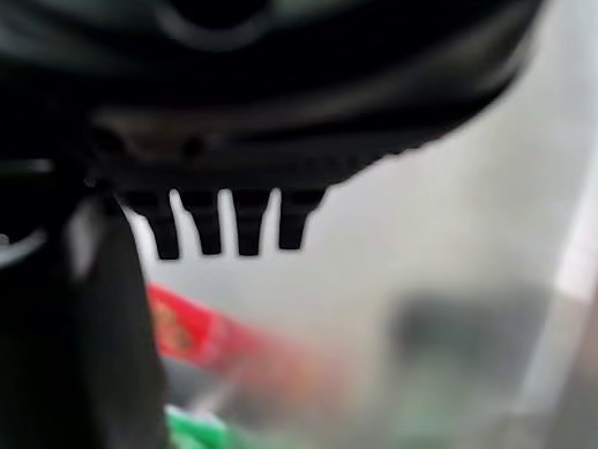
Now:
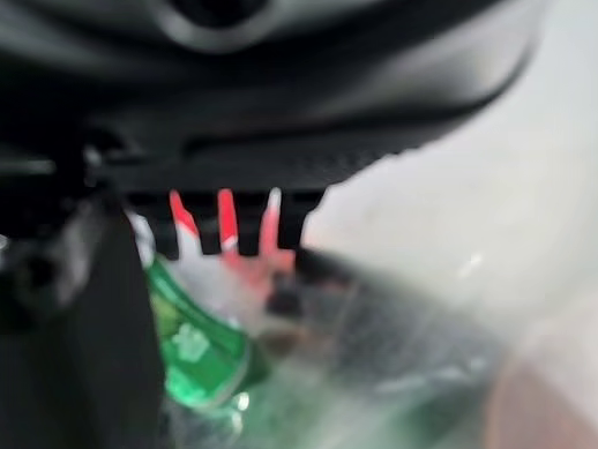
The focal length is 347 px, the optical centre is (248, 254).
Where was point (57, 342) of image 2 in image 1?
on the gripper
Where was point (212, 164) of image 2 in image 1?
on the gripper
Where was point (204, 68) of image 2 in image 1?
on the gripper
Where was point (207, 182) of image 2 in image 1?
on the gripper
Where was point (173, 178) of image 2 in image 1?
on the gripper
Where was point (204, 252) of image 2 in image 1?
on the gripper
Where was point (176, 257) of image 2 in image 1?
on the gripper
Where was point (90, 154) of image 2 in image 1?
on the gripper
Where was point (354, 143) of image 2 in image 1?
on the gripper
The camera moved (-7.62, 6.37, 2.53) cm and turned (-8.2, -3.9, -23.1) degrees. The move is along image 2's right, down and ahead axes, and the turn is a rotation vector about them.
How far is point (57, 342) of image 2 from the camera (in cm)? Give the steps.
In image 1: it moves with the camera, so can't triangulate
Depth ≈ 5.4 cm
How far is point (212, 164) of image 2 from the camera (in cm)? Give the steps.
In image 1: it moves with the camera, so can't triangulate
Depth ≈ 6.4 cm
